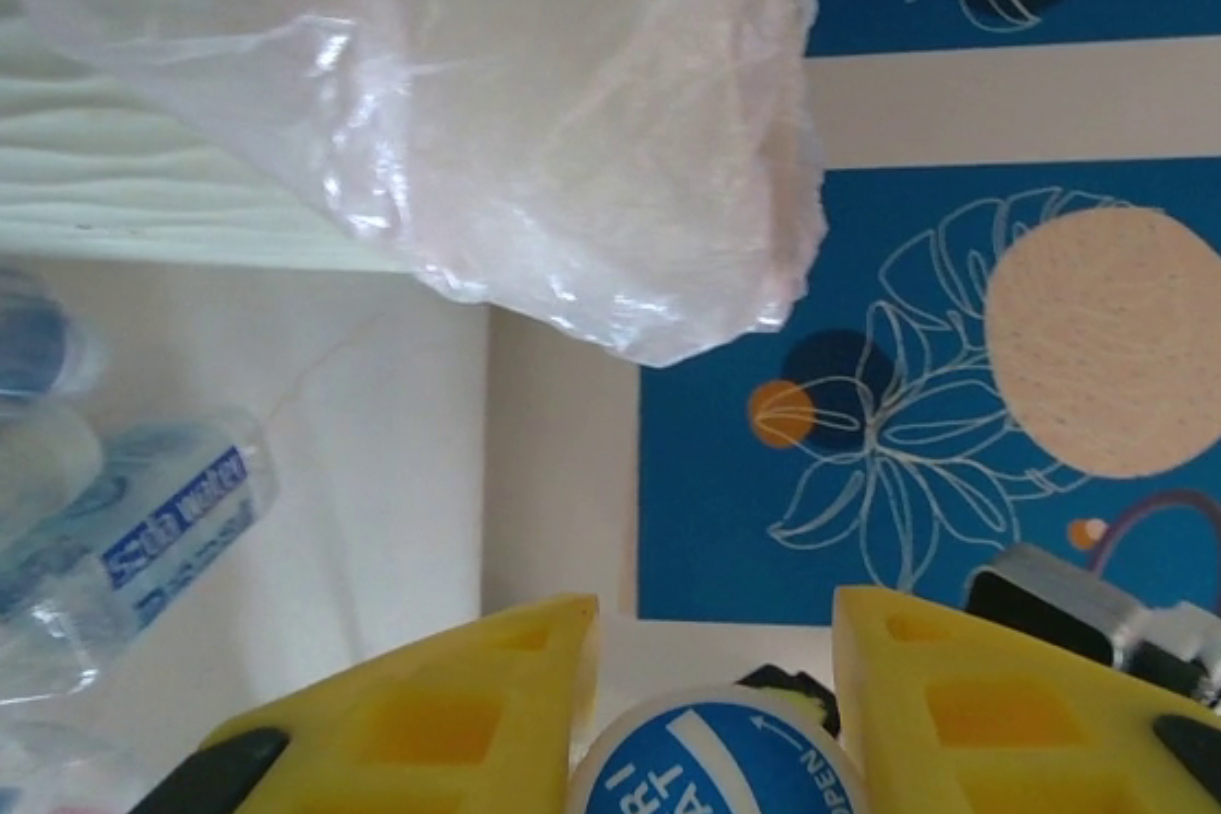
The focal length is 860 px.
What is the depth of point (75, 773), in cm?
35.0
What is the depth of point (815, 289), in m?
0.801
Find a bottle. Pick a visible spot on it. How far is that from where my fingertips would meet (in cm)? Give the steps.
Where the fingertips would meet: at (715, 631), depth ≈ 9.4 cm
Bottle: at (90, 576), depth ≈ 29.8 cm
Ahead = object depth − fingertip depth = 29.8 − 9.4 = 20.4 cm
Right of the fingertips ≈ -21.5 cm
Down from the fingertips ≈ 5.8 cm
Total distance = √(ahead² + right² + down²) = √(20.4² + (-21.5)² + 5.8²) = 30.2 cm
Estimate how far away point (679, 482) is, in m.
0.798
